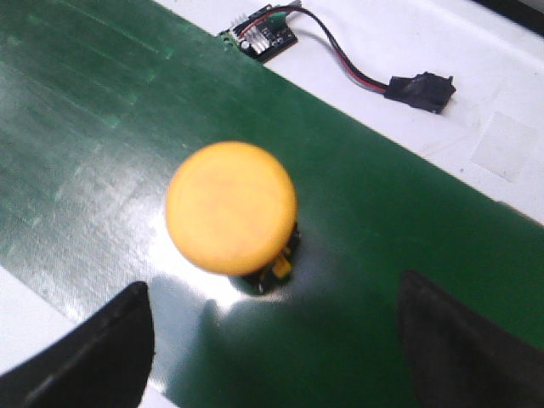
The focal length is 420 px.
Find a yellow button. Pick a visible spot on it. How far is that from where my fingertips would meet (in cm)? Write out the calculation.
Where the fingertips would meet: at (280, 309), depth: about 11.7 cm
Yellow button: at (231, 199), depth: about 12.5 cm
Forward = object depth - fingertip depth = 12.5 - 11.7 = 0.8 cm
Right of the fingertips: about -1.4 cm
Down from the fingertips: about -3.0 cm
Total distance = sqrt(forward^2 + right^2 + down^2) = sqrt(0.8^2 + (-1.4)^2 + (-3.0)^2) = 3.4 cm
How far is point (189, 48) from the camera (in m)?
0.214
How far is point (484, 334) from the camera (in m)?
0.080
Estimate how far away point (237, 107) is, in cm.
20.5
